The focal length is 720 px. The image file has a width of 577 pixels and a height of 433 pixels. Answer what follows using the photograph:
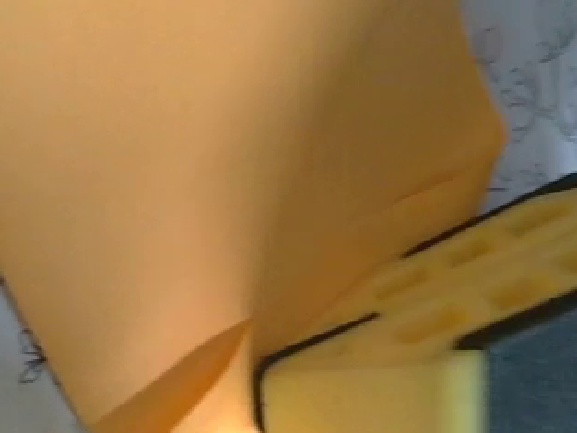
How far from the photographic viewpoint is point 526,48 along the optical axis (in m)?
0.166

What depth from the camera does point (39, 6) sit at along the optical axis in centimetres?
8.7

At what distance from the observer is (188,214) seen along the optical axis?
10.5 cm

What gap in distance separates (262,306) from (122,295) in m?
0.027

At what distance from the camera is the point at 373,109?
0.131m

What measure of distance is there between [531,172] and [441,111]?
0.040m

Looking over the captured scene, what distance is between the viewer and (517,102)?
165mm

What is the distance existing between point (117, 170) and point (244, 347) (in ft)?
0.121

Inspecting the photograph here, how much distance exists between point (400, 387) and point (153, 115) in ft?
0.163

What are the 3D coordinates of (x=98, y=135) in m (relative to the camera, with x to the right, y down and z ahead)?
(-0.025, -0.010, 0.094)

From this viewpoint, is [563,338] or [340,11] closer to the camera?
[563,338]

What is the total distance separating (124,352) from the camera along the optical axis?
9.9 cm

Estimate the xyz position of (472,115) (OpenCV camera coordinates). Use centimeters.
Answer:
(3.7, -2.0, 15.3)

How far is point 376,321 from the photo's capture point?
112 mm

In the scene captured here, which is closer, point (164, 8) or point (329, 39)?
point (164, 8)

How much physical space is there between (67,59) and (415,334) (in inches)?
2.41

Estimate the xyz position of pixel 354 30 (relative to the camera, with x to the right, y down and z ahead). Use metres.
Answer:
(0.011, -0.031, 0.126)

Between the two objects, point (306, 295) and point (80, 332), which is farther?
point (306, 295)

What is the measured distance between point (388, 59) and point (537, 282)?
0.051 meters

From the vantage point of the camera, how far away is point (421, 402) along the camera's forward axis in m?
0.092

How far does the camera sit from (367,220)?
13.3cm
